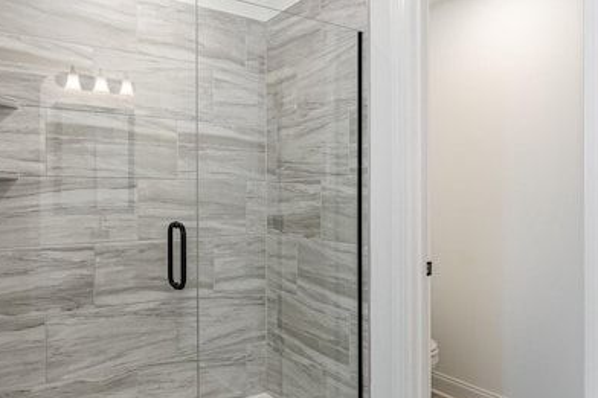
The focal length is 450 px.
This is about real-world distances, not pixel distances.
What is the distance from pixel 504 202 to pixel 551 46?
33.5 inches

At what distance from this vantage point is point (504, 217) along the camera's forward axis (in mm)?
2627

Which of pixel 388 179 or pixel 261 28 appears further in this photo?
pixel 261 28

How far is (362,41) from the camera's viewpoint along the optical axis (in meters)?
2.08

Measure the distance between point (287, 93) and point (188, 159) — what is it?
59 centimetres

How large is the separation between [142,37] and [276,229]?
112 centimetres

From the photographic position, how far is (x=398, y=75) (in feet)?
6.16

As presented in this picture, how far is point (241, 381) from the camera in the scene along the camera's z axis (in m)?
2.33

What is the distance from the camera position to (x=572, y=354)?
7.58ft

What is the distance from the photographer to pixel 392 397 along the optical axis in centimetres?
191

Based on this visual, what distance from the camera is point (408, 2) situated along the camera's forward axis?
187 centimetres

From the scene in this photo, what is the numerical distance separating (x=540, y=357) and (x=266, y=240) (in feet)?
5.17

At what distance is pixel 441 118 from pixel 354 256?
1.34 m

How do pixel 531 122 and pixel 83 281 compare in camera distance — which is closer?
pixel 83 281

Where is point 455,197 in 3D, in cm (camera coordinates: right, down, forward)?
(98, -1, 289)

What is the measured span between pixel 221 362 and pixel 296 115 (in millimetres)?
1312

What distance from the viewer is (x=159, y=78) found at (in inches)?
80.8

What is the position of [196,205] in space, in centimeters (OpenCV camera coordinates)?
(-49, 3, 214)

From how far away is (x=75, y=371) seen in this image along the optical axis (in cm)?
202

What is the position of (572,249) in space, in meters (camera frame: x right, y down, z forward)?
(1.36, 0.25, 2.31)
